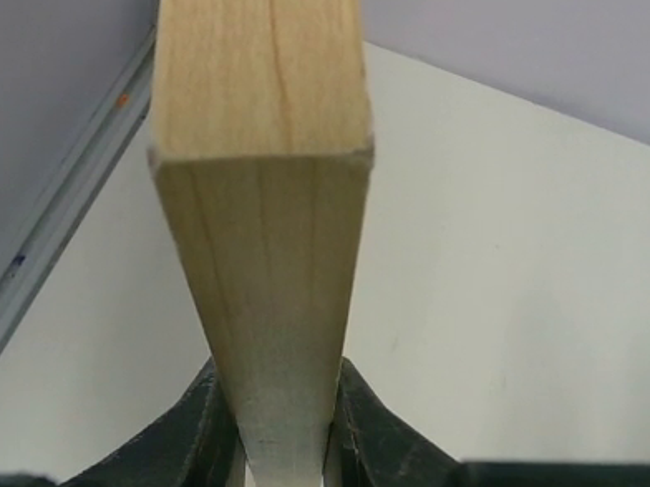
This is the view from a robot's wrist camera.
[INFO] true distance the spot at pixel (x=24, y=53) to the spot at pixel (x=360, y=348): 313 mm
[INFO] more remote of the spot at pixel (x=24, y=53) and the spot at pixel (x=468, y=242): The spot at pixel (x=468, y=242)
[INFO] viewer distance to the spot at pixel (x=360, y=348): 472 mm
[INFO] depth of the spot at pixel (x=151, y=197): 511 mm
